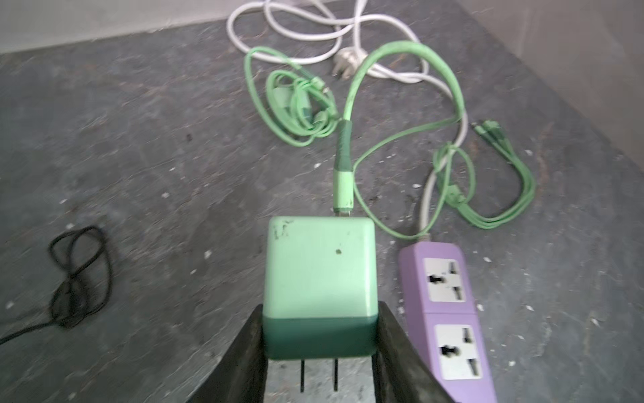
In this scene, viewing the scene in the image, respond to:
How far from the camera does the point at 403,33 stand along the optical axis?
400 mm

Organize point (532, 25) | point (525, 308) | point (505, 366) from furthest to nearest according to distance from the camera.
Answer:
1. point (532, 25)
2. point (525, 308)
3. point (505, 366)

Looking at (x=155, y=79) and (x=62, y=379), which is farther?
(x=155, y=79)

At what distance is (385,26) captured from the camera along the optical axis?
399mm

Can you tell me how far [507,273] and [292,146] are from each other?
0.273 m

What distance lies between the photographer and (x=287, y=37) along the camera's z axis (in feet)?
1.109

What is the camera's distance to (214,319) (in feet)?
0.598

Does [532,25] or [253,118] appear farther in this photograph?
[532,25]

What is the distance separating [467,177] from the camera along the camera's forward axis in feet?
0.957

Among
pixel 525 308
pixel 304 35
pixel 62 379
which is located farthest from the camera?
pixel 304 35

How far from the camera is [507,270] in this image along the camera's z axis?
0.248 metres

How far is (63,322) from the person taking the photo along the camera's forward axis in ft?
0.535

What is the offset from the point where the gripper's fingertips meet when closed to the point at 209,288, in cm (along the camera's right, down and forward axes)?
(-9.5, 2.6, 9.6)

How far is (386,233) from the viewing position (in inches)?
9.46

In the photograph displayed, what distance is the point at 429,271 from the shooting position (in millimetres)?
201

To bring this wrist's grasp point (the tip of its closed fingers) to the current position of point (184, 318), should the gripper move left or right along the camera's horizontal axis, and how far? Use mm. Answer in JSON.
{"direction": "left", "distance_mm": 109}

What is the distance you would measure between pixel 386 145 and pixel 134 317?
0.961ft

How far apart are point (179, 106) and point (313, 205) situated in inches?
7.32

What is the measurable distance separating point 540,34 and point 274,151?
580 millimetres

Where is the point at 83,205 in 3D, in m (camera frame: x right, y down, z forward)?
(-0.210, 0.012, 0.198)

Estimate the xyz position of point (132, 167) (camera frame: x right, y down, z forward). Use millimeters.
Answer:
(-185, -22, 220)

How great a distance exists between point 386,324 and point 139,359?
0.630 ft

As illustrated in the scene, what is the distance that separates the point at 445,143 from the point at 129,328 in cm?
37.9

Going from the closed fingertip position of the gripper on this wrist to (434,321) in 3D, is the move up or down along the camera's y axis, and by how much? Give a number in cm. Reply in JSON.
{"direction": "down", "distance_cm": 4.8}

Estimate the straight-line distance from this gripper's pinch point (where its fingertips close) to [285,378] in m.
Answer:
0.121

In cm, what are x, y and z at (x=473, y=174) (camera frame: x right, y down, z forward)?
(19.7, -2.0, 29.4)
